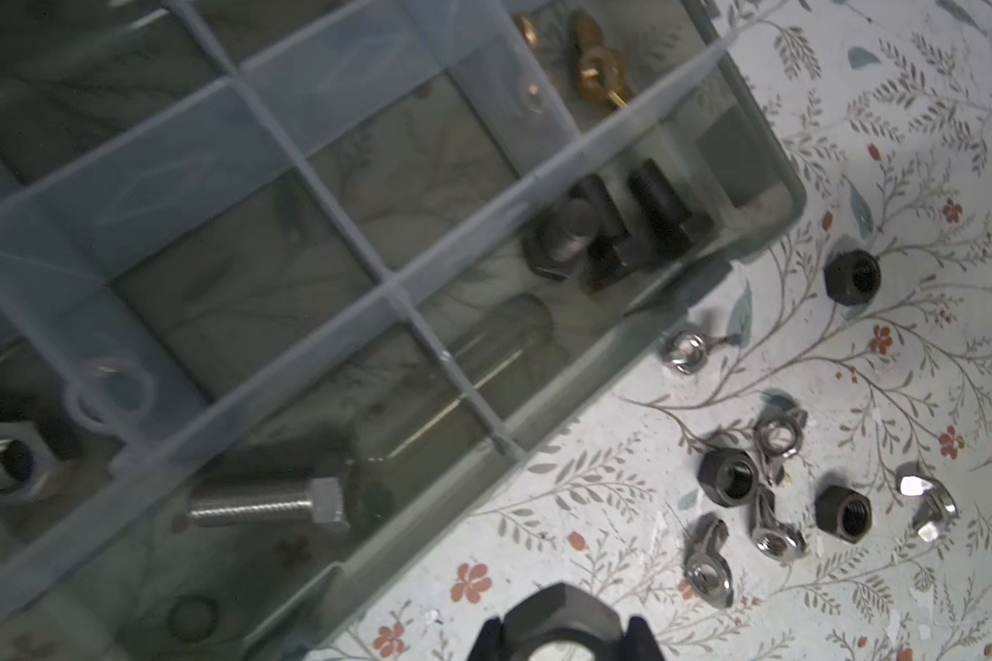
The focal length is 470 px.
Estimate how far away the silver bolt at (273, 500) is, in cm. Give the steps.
Real size ≈ 5.0 cm
Edge pixels: (188, 500), (344, 501)
Size in the image = √((344 - 188)² + (501 - 500)²) = 156 px
Depth = focal length · real size / size in the image = 470 · 5.0 / 156 = 15.1 cm
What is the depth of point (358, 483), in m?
0.181
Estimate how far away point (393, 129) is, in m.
0.184
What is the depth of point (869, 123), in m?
0.255
